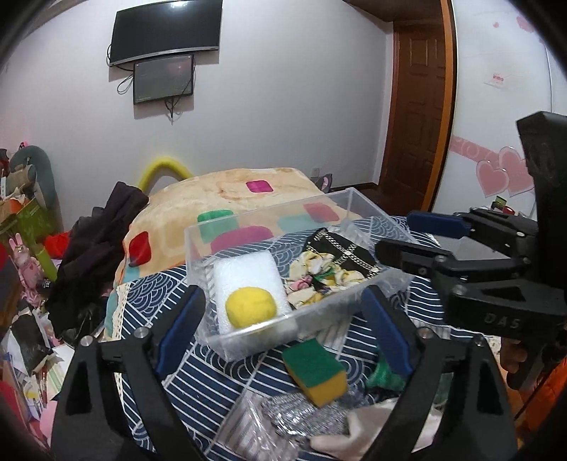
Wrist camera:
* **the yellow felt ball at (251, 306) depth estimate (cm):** 17.8
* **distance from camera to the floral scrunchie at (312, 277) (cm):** 23.8
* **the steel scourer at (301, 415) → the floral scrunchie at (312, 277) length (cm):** 14.8
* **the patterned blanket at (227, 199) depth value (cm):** 67.3
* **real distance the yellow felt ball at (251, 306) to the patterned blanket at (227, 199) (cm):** 54.2
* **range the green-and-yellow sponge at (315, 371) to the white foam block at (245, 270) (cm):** 14.4
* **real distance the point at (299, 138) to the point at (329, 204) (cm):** 152.3
